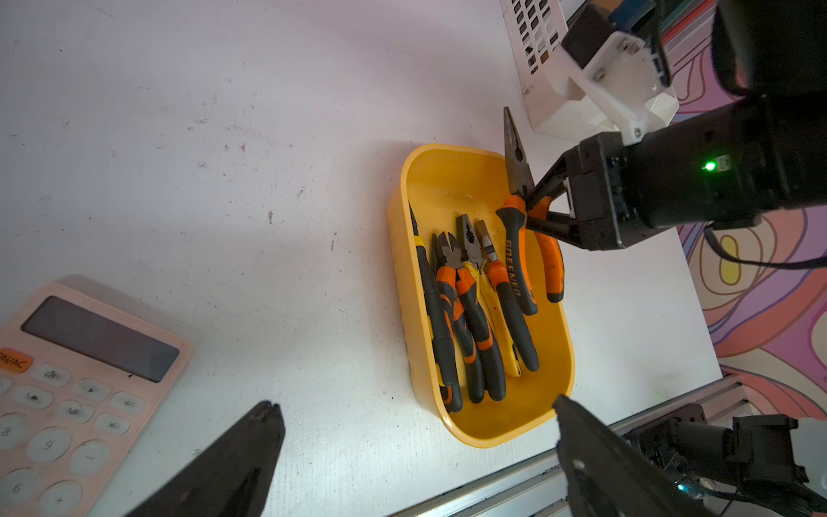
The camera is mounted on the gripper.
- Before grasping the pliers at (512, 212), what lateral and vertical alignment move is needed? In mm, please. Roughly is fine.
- 85 millimeters right; 6 millimeters up
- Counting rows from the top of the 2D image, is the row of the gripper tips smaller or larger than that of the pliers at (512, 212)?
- larger
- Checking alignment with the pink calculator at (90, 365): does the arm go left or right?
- left
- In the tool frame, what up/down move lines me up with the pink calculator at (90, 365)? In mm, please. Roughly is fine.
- 43 millimeters down
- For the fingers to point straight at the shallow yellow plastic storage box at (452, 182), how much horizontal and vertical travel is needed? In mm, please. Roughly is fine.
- 44 millimeters right; 8 millimeters up
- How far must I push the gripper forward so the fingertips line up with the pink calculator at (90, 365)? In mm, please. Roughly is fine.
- 62 millimeters
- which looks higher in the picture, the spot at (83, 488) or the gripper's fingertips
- the gripper's fingertips
